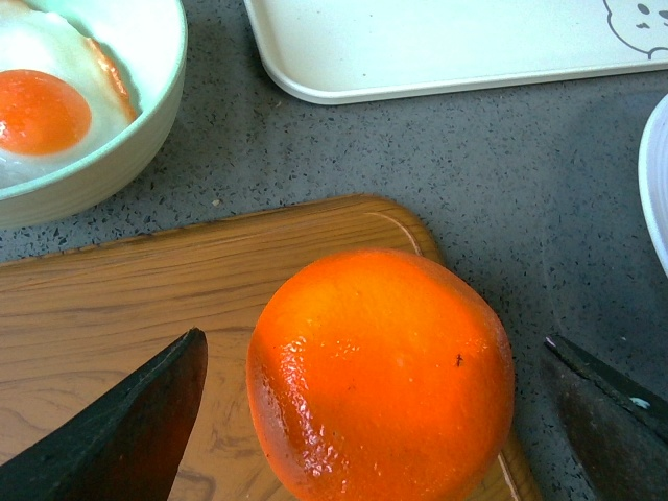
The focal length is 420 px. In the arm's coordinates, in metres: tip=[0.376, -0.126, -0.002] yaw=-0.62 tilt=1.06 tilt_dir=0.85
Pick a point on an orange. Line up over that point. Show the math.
Orange: pixel (380, 370)
Going straight down, the gripper lands at: (369, 344)
Error right in the picture: about 0.000 m
Error up in the picture: about -0.007 m
Picture right, in the arm's axes = (cos(yaw), sin(yaw)) = (cos(-0.62), sin(-0.62)) = (0.814, -0.581)
Picture up, in the arm's axes = (-sin(yaw), cos(yaw)) = (0.581, 0.814)
Move = error right * picture right + error up * picture up = 0.000 * (0.814, -0.581) + (-0.007) * (0.581, 0.814) = (-0.004, -0.006) m
New position = tip + move = (0.376, -0.126) + (-0.004, -0.006) = (0.372, -0.132) m
Distance to move = sqrt((-0.004)^2 + (-0.006)^2) = 0.007 m
Lined up before the move (within 0.02 m)? 0.007 < 0.02, so yes
